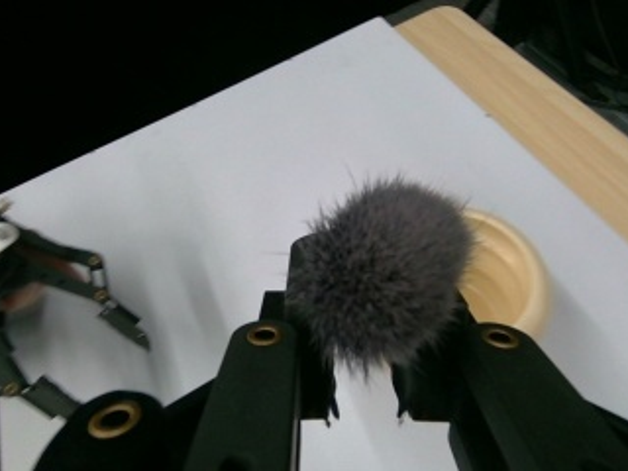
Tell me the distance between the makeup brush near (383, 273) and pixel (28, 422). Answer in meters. Roughly 0.390 m
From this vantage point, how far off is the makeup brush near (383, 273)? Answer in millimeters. Roughly 74 mm
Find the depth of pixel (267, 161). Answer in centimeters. Roughly 43.5 cm
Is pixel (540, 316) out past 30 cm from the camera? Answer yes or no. No
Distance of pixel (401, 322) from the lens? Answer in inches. Roughly 2.8 in
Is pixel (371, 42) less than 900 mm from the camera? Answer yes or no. Yes
